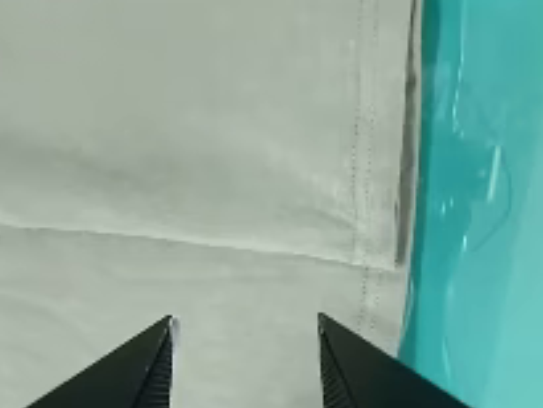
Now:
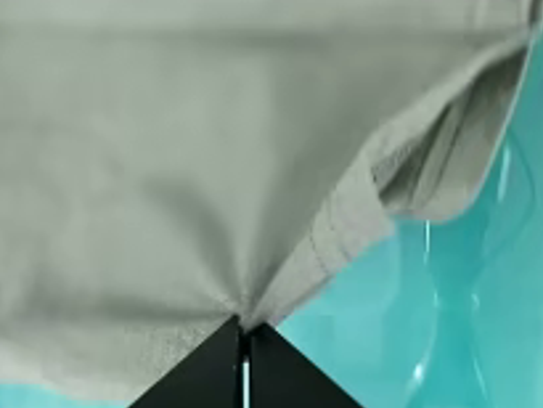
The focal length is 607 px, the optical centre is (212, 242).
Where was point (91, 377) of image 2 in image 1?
out of view
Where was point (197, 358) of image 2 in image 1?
on the gripper
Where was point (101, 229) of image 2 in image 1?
out of view
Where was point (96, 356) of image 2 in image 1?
out of view
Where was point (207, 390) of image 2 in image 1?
on the gripper
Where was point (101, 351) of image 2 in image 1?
out of view
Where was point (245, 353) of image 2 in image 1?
on the gripper
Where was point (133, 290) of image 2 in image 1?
out of view
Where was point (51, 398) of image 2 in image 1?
out of view
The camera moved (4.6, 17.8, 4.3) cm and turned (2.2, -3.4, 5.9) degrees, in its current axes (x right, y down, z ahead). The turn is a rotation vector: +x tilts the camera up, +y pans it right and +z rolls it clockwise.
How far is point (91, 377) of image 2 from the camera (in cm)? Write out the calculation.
Same point in image 1: out of view, so can't triangulate
Depth ≈ 31.8 cm
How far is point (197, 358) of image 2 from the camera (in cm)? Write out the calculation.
Same point in image 1: it moves with the camera, so can't triangulate
Depth ≈ 13.8 cm
